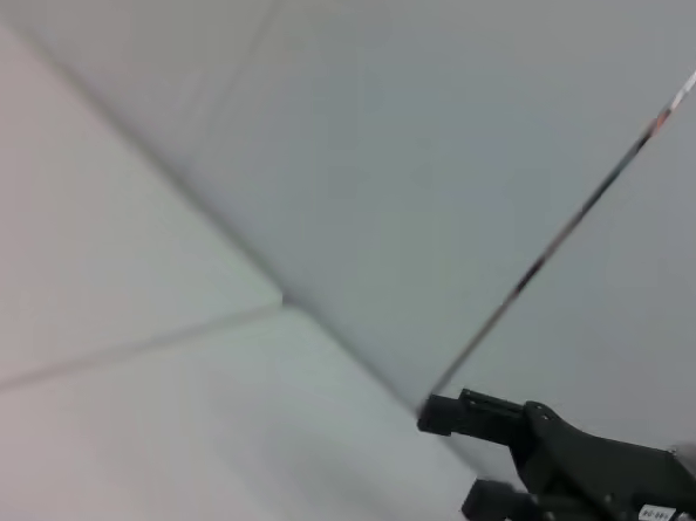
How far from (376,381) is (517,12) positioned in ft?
1.21

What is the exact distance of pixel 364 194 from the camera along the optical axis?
71.3 centimetres

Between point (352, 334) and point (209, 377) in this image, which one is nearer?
point (209, 377)

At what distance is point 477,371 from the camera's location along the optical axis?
2.264ft

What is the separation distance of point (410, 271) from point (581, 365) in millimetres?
181

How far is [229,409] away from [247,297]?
0.17 metres

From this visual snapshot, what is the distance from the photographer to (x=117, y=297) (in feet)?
1.86

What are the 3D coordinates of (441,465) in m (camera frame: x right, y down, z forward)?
(0.086, 0.189, 0.656)

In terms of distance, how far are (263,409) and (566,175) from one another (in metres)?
0.33

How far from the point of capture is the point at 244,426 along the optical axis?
1.752 feet

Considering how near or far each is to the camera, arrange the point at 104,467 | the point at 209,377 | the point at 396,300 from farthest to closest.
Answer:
the point at 396,300, the point at 209,377, the point at 104,467

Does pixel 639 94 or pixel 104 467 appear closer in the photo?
pixel 104 467

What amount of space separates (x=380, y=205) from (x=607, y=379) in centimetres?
26.6

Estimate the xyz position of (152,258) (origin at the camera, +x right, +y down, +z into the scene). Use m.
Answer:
(-0.176, -0.002, 0.648)

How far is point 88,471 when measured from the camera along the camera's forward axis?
16.46 inches

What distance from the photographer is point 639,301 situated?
623 millimetres

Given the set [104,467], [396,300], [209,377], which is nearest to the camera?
[104,467]

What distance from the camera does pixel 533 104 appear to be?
2.085ft

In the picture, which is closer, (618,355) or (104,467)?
(104,467)

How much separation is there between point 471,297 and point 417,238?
78 millimetres

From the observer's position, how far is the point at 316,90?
717 millimetres

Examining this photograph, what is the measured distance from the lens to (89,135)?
2.518 feet

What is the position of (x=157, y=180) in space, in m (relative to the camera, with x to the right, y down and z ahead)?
(-0.207, -0.087, 0.781)
